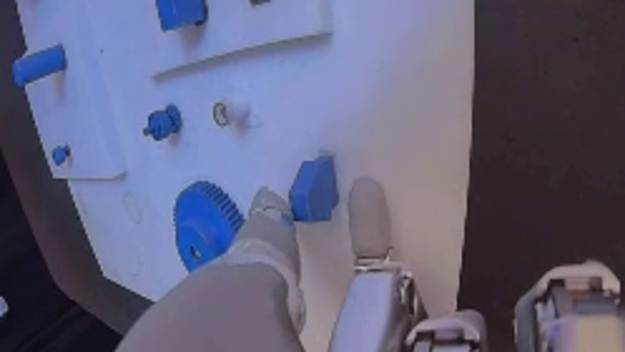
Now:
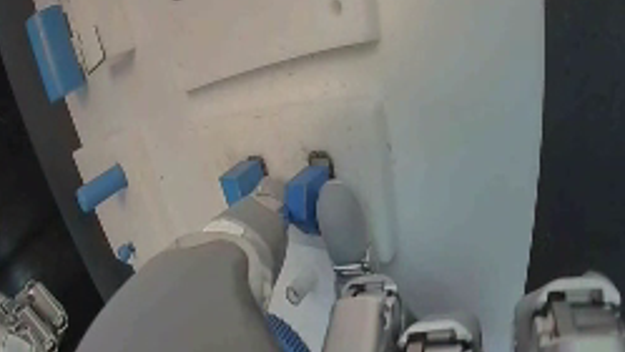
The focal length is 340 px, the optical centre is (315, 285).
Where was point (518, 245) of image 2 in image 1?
out of view
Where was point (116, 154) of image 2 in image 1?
[58, 32]
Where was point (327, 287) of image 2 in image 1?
[260, 114]
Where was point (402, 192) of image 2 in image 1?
out of view
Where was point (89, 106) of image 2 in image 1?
[39, 3]
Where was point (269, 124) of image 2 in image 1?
out of view
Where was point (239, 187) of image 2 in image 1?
out of view
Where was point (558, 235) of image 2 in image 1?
out of view
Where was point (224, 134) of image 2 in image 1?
out of view
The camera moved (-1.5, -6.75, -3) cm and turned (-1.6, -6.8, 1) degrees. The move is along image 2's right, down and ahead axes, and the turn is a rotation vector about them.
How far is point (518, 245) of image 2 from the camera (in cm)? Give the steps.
In image 1: out of view, so can't triangulate
Depth by eye ≈ 10.8 cm
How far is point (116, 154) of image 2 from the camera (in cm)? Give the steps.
In image 1: (58, 32)
Lens distortion: too large to triangulate
Depth by eye ≈ 22.8 cm
